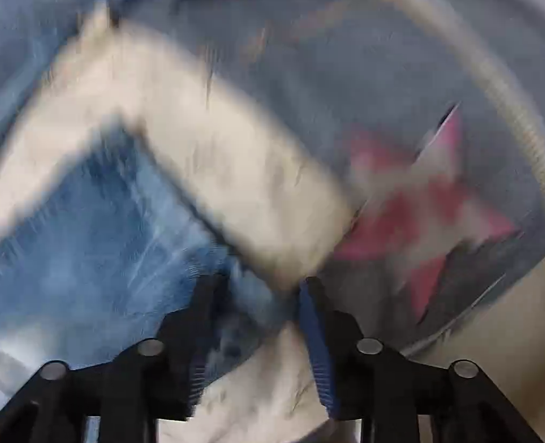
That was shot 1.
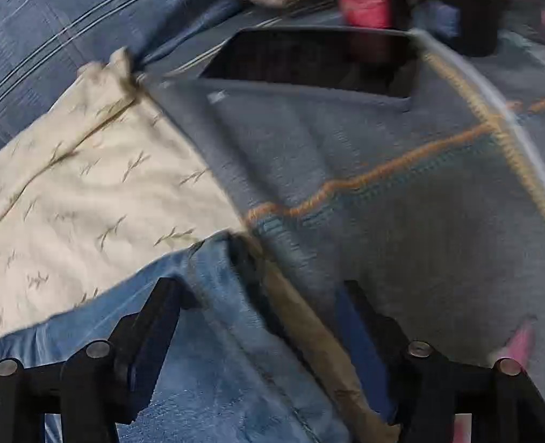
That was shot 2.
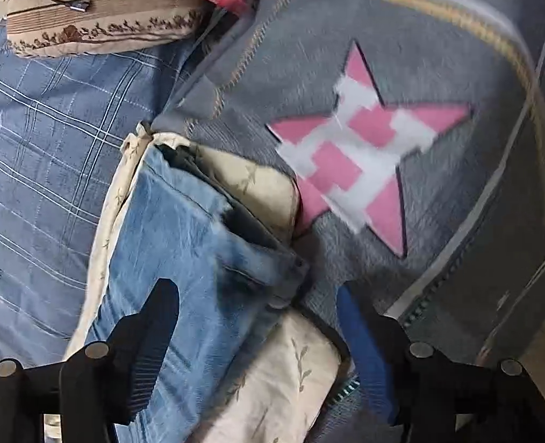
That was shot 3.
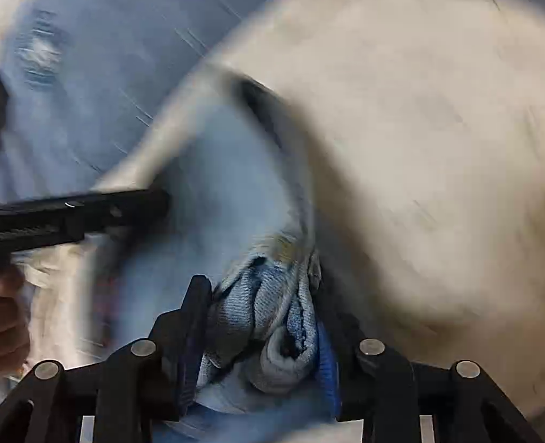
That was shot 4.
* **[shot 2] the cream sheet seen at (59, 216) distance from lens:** 20.8 centimeters
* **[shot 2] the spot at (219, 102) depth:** 21.2 centimeters
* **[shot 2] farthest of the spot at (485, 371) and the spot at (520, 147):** the spot at (520, 147)
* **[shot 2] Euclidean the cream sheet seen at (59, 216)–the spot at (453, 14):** 31.5 centimeters
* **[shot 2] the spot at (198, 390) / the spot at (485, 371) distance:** 10.6 centimeters
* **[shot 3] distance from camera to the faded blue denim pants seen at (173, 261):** 17.4 centimeters
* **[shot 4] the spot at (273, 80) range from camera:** 26.1 centimeters
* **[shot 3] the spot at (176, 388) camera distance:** 15.5 centimeters
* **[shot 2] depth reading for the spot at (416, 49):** 19.7 centimeters
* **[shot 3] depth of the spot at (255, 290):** 14.2 centimeters
